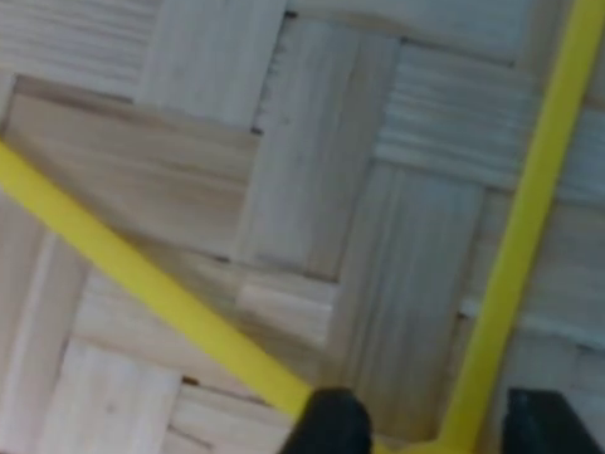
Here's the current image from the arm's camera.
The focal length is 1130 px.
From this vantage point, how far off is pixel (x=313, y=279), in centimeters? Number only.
13

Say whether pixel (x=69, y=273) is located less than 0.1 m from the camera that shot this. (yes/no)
no

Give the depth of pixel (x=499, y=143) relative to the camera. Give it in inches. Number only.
5

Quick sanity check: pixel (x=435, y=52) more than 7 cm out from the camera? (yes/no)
yes

